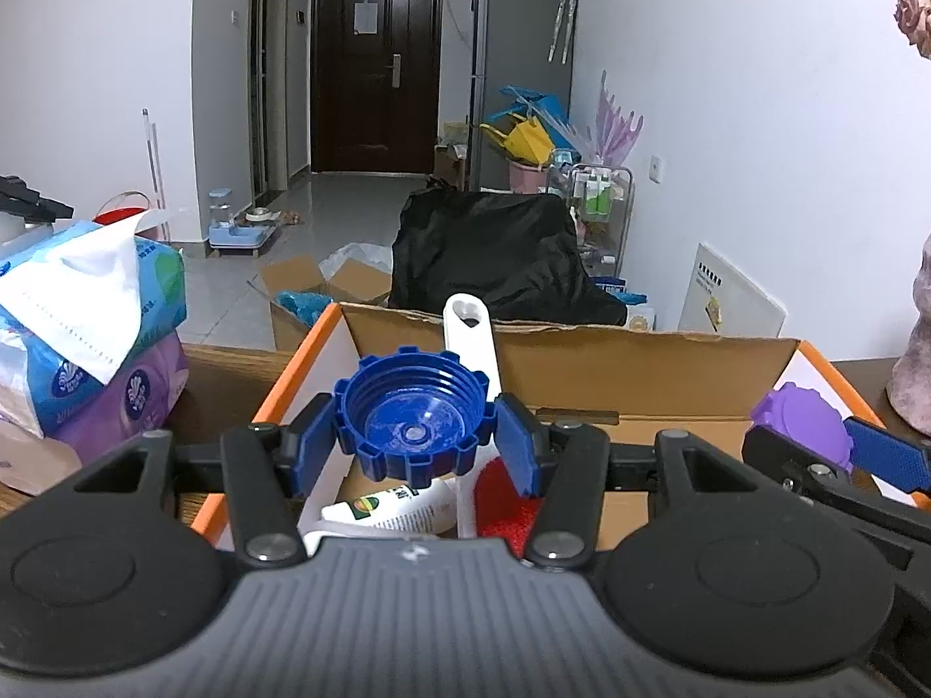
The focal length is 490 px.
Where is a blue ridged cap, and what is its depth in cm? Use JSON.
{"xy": [413, 417], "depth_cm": 16.0}
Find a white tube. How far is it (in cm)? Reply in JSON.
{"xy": [394, 509], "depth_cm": 20.1}
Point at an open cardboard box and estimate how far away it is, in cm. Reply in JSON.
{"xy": [583, 365], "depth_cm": 29.3}
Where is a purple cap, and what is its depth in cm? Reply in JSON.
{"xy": [803, 430], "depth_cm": 13.6}
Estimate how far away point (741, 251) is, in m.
0.99
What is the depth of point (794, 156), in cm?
77.3
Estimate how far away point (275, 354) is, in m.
0.37
